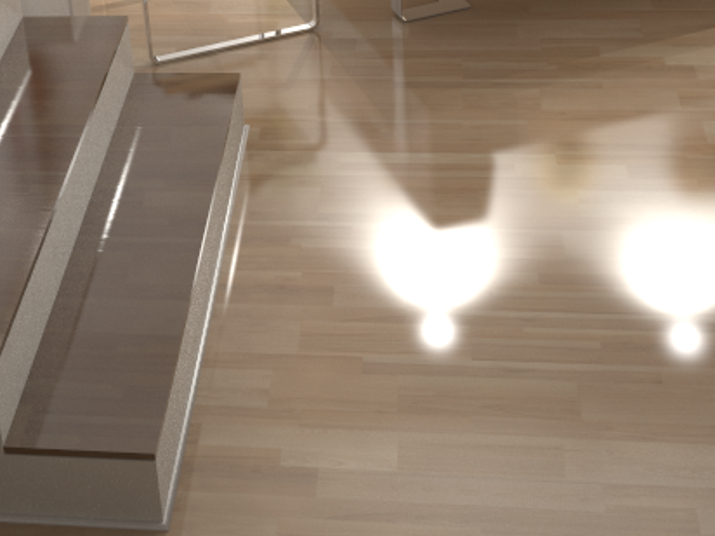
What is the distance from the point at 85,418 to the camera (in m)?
2.61

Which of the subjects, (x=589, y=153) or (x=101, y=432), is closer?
(x=101, y=432)

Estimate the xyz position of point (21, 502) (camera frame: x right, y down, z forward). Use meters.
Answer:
(-0.55, 0.38, 2.63)

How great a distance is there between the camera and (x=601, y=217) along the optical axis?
3289 millimetres

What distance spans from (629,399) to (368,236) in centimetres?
65

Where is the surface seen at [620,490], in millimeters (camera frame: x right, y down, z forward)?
(414, 338, 2696)

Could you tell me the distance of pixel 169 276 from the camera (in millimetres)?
2909

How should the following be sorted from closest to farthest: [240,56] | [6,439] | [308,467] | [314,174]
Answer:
1. [6,439]
2. [308,467]
3. [314,174]
4. [240,56]

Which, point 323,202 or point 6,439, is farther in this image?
point 323,202

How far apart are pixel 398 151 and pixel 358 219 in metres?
0.27

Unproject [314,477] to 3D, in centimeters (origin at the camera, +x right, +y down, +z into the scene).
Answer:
(-8, 34, 272)

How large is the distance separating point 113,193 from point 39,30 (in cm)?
51

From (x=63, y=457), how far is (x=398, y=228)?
3.21 ft

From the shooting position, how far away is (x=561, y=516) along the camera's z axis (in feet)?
8.70

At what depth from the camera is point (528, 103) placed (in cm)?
366

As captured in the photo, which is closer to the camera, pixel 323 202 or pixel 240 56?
pixel 323 202

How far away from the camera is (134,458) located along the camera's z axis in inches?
101

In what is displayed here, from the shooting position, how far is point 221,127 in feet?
10.9

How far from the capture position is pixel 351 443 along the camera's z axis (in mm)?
2784

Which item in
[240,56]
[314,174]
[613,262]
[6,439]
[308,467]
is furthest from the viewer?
[240,56]

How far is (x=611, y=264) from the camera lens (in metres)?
3.16

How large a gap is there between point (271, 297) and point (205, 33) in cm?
112

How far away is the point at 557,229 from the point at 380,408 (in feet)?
2.09
